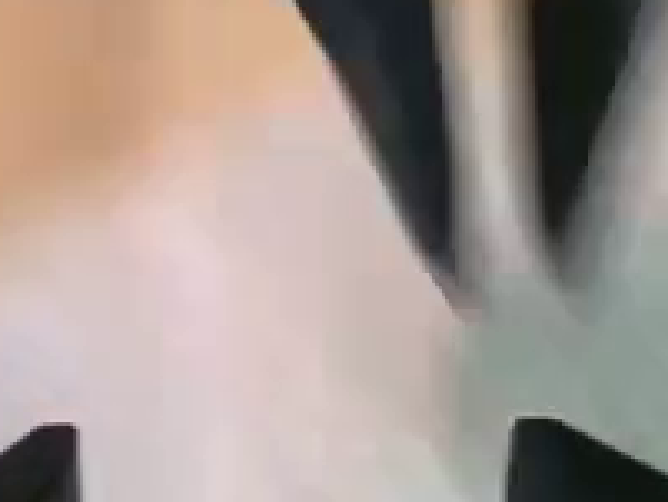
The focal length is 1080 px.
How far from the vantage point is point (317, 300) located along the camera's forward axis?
1.126 ft

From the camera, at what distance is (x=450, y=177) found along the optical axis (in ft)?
0.562

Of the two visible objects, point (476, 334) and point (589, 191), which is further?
point (476, 334)

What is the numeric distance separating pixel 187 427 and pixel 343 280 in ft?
0.224

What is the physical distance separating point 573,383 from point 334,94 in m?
0.123

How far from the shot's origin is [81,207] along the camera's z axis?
34.9cm

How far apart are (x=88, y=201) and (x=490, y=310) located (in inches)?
5.29

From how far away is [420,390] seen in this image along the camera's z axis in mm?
336

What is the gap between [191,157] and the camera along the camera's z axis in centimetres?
35.8

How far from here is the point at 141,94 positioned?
36.6 centimetres

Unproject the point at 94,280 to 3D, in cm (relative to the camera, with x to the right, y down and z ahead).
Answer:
(-7.7, 1.0, 34.0)

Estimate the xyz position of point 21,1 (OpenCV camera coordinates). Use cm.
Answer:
(-11.2, -8.9, 37.7)

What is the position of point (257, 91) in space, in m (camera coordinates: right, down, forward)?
(-0.027, -0.054, 0.370)

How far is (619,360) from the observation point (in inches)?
13.55

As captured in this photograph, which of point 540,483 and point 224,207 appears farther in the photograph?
point 224,207

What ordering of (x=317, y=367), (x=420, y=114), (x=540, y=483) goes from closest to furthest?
(x=540, y=483) < (x=420, y=114) < (x=317, y=367)

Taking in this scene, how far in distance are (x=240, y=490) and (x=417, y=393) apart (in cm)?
6.2

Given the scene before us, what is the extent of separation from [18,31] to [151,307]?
11.4 centimetres

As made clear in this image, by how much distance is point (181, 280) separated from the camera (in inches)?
13.46

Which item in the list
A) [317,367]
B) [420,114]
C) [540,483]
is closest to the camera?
[540,483]

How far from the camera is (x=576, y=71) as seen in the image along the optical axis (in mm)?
179

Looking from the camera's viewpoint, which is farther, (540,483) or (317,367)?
(317,367)

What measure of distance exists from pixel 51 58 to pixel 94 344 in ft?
0.346
